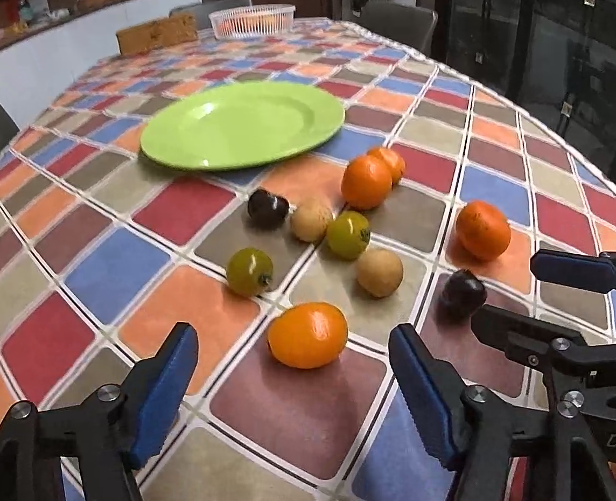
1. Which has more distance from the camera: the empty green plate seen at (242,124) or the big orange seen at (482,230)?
The empty green plate.
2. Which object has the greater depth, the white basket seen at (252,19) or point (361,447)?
The white basket seen at (252,19).
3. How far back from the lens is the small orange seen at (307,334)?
146 millimetres.
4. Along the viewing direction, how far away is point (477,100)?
427 millimetres.
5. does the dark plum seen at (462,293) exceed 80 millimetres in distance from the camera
Yes.
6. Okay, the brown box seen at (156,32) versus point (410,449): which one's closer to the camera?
Point (410,449).
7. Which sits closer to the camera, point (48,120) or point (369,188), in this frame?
Point (369,188).
